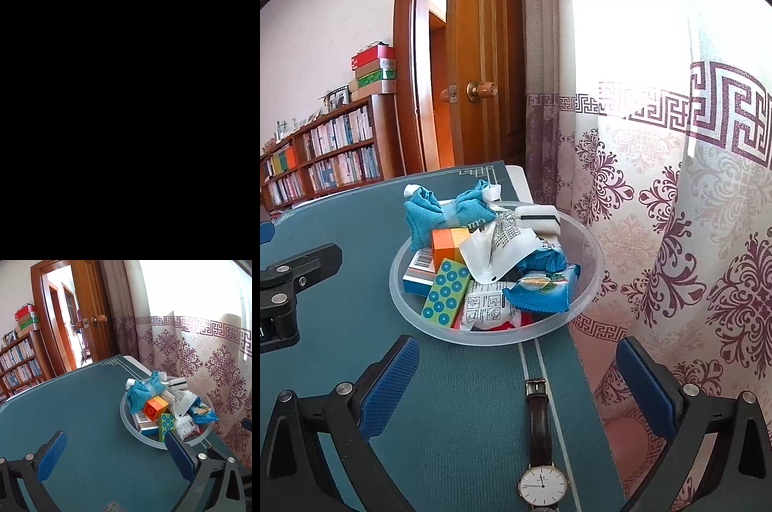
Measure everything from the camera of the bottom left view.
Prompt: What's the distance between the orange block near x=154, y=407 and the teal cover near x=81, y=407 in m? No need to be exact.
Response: ~0.22 meters

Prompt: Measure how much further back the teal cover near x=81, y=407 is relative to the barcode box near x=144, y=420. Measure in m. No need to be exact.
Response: ~0.10 meters

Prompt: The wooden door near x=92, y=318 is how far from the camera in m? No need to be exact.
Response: ~0.57 meters

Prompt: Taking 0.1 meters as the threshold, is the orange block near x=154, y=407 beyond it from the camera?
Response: yes

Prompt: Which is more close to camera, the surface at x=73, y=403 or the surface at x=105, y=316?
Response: the surface at x=73, y=403

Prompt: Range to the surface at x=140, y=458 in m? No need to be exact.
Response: ~0.19 meters

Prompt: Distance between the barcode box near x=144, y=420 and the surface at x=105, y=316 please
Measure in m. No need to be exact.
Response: ~0.60 meters

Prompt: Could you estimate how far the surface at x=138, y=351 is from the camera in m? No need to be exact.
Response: ~0.89 meters

